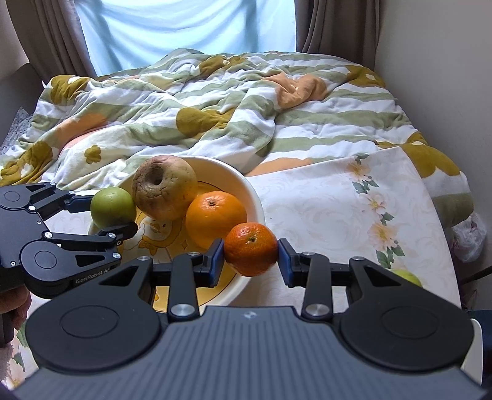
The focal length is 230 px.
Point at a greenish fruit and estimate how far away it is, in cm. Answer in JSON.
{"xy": [113, 207], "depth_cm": 20.6}
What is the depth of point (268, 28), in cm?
109.3
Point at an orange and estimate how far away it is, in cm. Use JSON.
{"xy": [214, 213], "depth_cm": 19.8}
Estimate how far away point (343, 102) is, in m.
0.683
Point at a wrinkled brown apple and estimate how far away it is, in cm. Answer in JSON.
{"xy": [164, 185], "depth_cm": 20.9}
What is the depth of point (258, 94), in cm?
64.4
